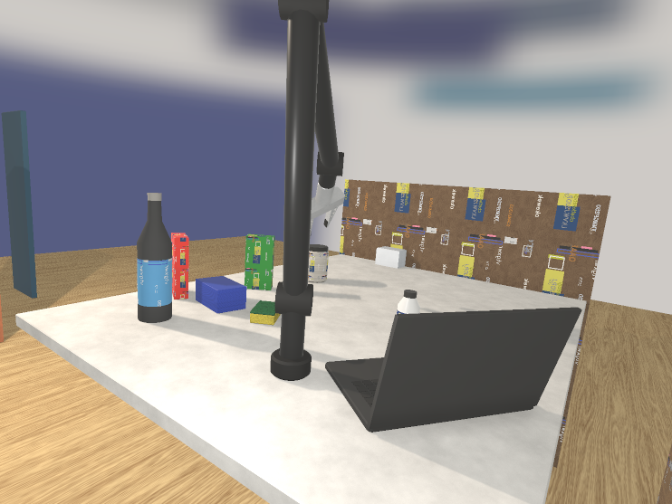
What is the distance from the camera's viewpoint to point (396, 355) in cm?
51.6

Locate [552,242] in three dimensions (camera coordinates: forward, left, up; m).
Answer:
(1.500, -0.811, 0.038)

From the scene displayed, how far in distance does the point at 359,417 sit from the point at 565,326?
34.1cm

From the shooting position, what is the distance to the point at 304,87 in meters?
0.549

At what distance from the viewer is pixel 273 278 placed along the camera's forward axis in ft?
4.669

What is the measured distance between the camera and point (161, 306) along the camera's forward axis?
0.913 m

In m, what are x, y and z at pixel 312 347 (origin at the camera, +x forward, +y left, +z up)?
(0.850, 0.053, -0.206)

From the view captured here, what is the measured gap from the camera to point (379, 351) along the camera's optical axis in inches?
33.70

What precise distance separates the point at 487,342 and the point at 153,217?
29.22 inches

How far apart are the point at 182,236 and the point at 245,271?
23.7 cm

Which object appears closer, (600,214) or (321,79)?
(321,79)

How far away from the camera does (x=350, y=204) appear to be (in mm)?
1978

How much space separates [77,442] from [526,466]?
1615 mm

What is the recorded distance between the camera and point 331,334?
36.66 inches

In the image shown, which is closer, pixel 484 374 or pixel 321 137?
pixel 484 374

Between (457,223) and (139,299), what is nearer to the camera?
(139,299)

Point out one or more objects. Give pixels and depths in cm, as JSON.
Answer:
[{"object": "sponge", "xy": [264, 313], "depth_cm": 95.3}, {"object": "bottle", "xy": [154, 266], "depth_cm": 88.7}, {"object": "laptop", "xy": [456, 366], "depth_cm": 56.3}, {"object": "box", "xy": [220, 294], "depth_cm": 100.2}]

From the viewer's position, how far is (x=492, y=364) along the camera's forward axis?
0.585 metres
